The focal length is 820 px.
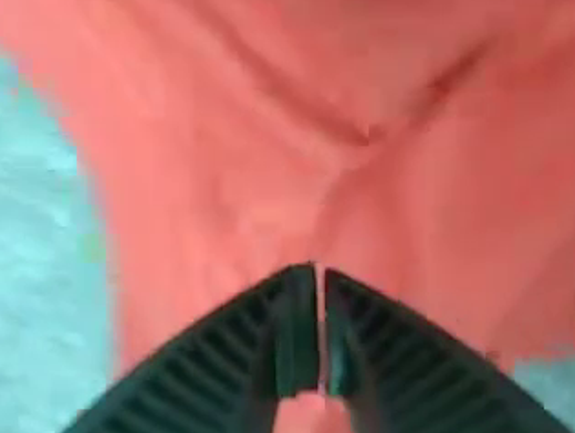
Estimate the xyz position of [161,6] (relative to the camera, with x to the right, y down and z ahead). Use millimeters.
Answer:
(-30, -49, 194)

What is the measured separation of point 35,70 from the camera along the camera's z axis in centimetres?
20.5

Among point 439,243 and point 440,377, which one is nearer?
point 440,377

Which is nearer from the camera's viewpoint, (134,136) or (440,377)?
(440,377)

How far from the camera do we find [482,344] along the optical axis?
0.702 feet

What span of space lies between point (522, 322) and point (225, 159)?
8.7 centimetres

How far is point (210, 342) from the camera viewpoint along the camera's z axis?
4.49 inches

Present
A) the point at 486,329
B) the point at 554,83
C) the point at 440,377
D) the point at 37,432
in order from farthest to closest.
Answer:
the point at 37,432 → the point at 486,329 → the point at 554,83 → the point at 440,377

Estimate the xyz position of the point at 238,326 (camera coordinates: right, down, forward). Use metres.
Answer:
(-0.007, 0.015, 0.118)

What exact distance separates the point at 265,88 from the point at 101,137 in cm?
4.3

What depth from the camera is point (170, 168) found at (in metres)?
0.209

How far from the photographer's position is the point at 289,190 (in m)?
0.207

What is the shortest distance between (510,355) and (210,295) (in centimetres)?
8.0

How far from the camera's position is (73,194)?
21.5 cm

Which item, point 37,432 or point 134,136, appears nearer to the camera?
point 134,136

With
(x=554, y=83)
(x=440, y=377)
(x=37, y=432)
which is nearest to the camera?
(x=440, y=377)

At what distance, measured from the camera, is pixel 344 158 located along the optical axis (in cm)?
20.2

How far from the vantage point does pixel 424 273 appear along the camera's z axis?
0.687ft

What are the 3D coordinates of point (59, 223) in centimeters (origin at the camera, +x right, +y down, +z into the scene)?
(-5.8, 0.2, 21.8)

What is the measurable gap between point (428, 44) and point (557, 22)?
3.0cm

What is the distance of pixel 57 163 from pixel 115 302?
0.040 meters

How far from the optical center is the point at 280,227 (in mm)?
211
